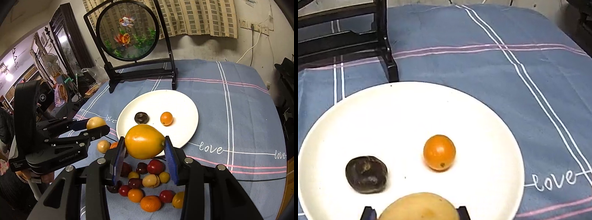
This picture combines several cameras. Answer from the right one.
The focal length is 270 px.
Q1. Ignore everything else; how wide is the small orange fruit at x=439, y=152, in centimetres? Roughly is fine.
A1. 4

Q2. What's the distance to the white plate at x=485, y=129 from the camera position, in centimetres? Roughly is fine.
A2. 34

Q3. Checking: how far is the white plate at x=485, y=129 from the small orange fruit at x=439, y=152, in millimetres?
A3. 82

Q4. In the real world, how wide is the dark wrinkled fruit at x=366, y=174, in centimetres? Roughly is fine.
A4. 5

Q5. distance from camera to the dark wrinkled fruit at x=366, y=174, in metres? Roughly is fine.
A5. 0.29

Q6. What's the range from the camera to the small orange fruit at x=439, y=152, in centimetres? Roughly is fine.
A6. 30

